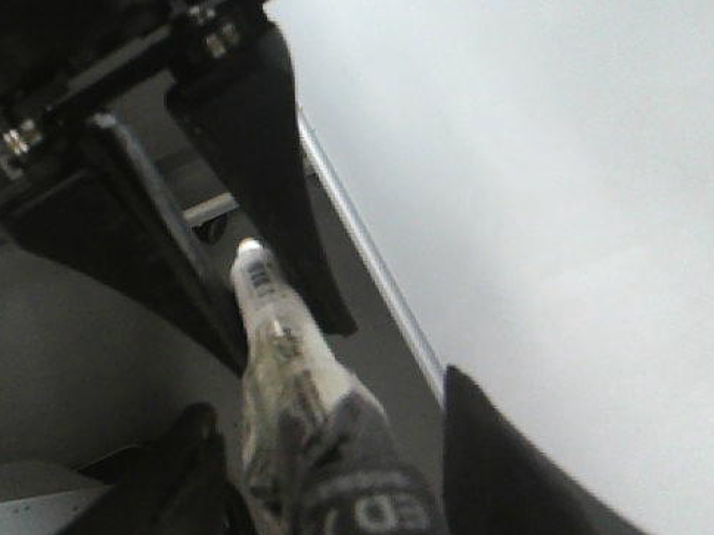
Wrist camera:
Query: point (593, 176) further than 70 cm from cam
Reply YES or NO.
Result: NO.
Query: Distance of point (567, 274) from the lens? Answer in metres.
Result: 0.375
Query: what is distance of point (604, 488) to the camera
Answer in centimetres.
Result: 37.7
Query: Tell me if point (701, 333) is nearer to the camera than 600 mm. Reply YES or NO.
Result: YES.
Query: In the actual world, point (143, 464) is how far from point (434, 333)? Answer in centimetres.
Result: 38.1
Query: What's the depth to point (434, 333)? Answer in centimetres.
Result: 46.4
